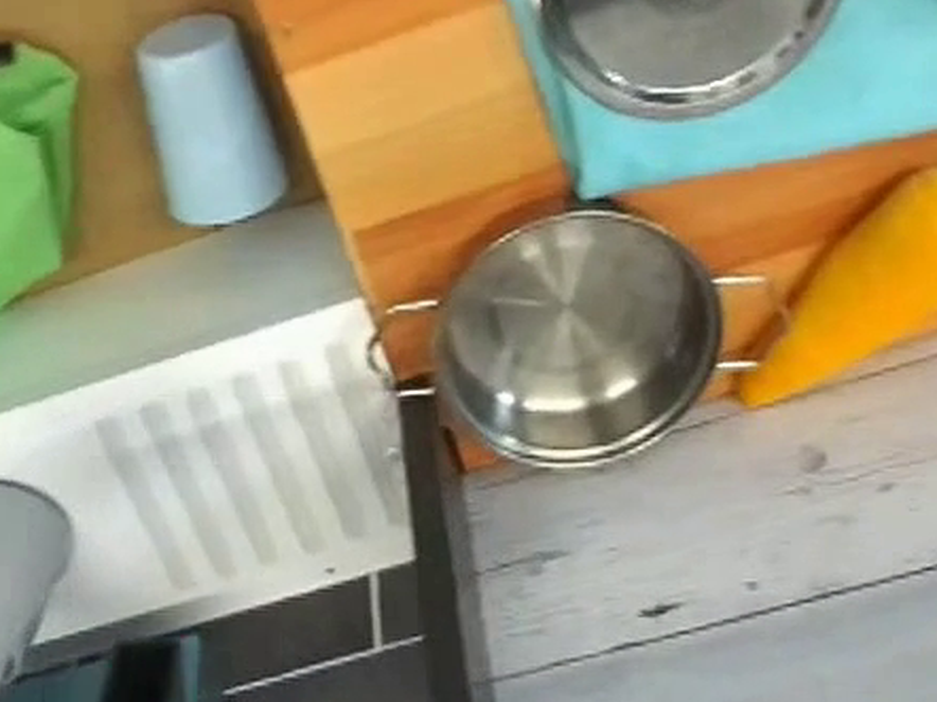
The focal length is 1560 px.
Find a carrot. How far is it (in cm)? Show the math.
Location: (910, 257)
Opposite edges: (825, 255), (902, 337)
Span in pixels = √((902 - 825)² + (337 - 255)²) = 112 px
True span ≈ 3.9 cm
Depth = focal length × true span / span in pixels = 1560 × 3.9 / 112 = 54.3 cm
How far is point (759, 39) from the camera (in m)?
0.498
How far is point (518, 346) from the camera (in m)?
0.560
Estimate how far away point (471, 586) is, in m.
0.530
